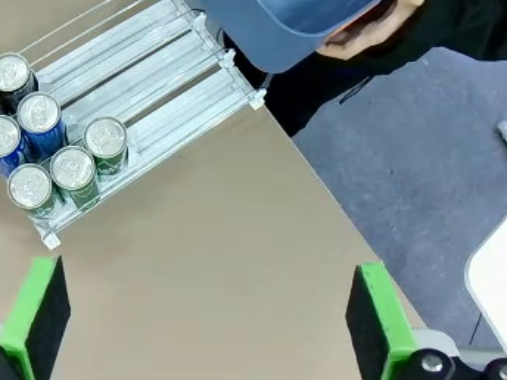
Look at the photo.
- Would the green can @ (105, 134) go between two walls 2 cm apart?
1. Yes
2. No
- 2.
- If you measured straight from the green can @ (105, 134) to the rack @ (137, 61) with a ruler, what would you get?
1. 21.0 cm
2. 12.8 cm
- 1.
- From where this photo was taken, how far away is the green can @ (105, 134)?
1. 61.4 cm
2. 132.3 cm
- 1.
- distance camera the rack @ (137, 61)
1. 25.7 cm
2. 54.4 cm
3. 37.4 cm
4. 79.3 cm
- 4.
